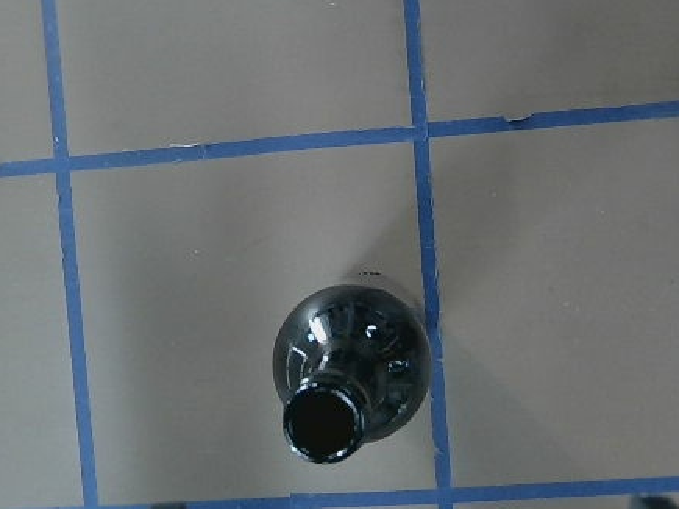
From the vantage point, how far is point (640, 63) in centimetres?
44.7

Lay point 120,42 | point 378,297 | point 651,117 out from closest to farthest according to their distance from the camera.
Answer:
point 378,297 → point 651,117 → point 120,42

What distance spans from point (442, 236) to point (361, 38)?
138mm

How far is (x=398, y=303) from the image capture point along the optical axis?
1.073 ft

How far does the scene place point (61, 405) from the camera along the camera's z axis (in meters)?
0.497

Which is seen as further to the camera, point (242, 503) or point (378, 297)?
point (242, 503)

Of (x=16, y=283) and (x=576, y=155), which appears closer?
(x=576, y=155)

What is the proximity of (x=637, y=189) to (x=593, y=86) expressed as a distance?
0.071 metres

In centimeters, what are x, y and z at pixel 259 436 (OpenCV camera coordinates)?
(-5.3, 12.1, 48.5)

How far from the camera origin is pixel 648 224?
45.2 centimetres

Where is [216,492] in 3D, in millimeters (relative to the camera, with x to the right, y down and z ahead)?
(-83, 160, 490)

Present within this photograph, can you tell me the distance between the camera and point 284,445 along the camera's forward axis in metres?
0.483

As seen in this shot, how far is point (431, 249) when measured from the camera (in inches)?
18.37

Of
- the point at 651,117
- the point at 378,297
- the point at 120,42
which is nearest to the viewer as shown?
the point at 378,297

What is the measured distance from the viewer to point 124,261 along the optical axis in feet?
1.599

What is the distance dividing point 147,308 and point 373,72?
217 millimetres

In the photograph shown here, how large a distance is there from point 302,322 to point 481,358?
187 millimetres

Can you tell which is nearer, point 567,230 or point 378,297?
point 378,297

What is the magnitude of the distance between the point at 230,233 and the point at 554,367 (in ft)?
0.750

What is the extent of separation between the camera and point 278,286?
18.82 inches

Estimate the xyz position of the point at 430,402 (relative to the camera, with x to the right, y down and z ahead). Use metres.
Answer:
(0.059, 0.096, 0.472)

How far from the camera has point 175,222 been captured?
482 mm

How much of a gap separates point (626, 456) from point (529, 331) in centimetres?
10.1
